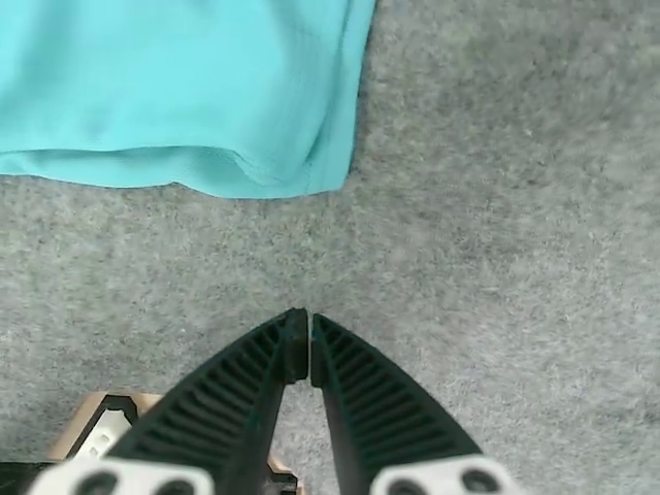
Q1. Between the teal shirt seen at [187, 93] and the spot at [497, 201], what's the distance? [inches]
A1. 6.1 inches.

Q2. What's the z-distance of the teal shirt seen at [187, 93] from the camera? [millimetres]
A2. 201 millimetres.

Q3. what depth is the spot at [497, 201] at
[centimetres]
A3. 23.3 centimetres.

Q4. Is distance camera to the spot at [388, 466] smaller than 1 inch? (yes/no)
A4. No.

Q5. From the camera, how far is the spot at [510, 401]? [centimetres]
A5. 27.5 centimetres.

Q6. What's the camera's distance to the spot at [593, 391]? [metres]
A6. 0.275 metres.

